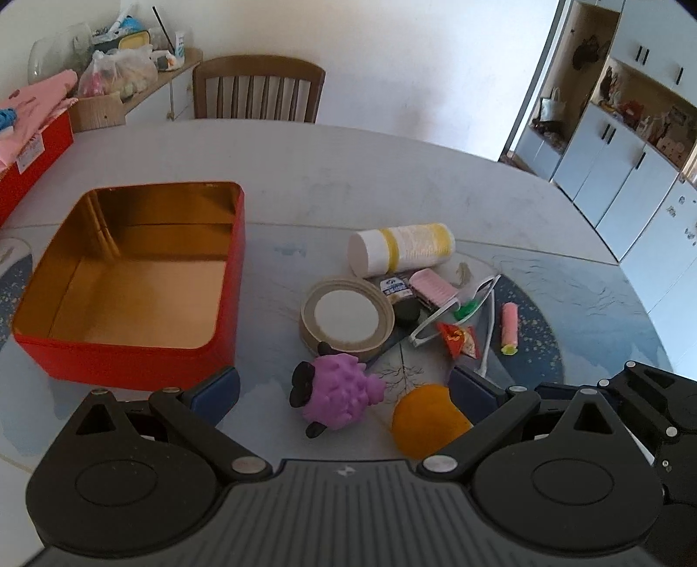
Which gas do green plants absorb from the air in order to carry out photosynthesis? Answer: Green plants absorb carbon dioxide from the air for photosynthesis.
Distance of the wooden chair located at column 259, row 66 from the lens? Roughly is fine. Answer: 87 centimeters.
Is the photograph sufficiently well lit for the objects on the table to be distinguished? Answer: Yes, the scene is lit well enough for the objects on the table to be distinguished clearly.
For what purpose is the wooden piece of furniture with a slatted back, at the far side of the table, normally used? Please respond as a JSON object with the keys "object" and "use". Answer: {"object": "chair", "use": "sitting"}
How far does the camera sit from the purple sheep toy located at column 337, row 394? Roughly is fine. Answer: 19 centimeters.
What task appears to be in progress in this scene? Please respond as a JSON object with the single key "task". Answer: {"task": "picking up assorted items from the table, possibly to place them in a container"}
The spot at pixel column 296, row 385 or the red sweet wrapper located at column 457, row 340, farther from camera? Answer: The red sweet wrapper located at column 457, row 340.
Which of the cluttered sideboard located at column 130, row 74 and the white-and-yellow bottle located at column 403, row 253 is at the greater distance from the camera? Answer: The cluttered sideboard.
